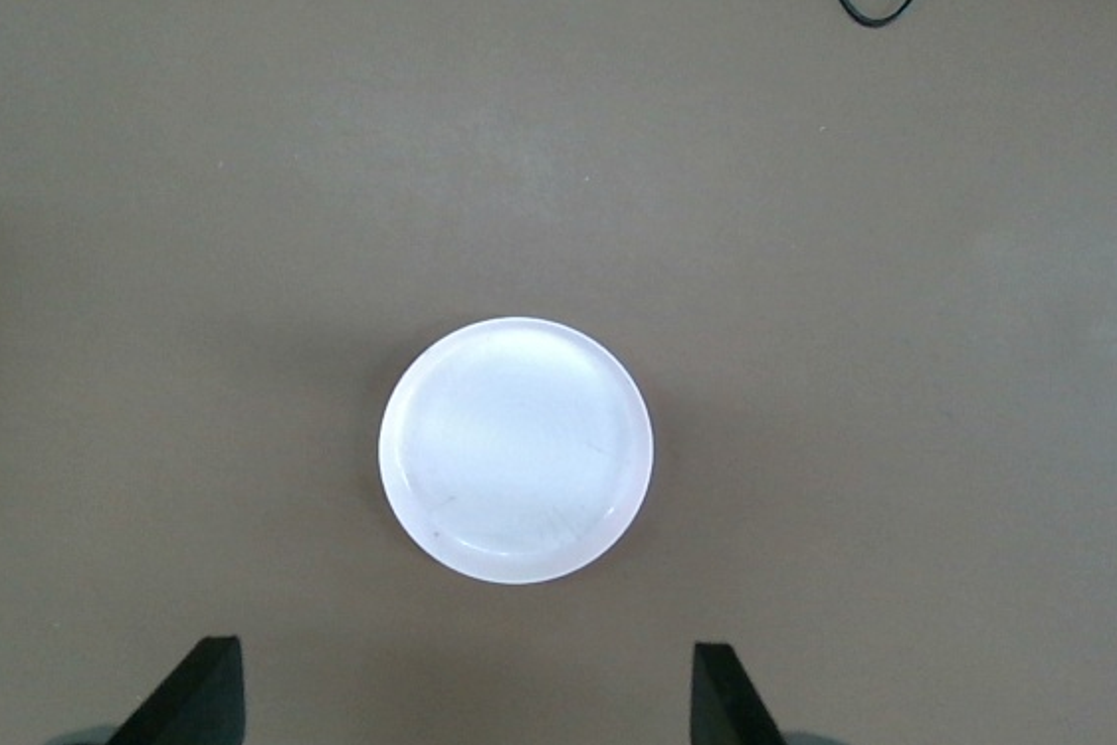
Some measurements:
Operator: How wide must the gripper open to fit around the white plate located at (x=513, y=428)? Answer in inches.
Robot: 7.3
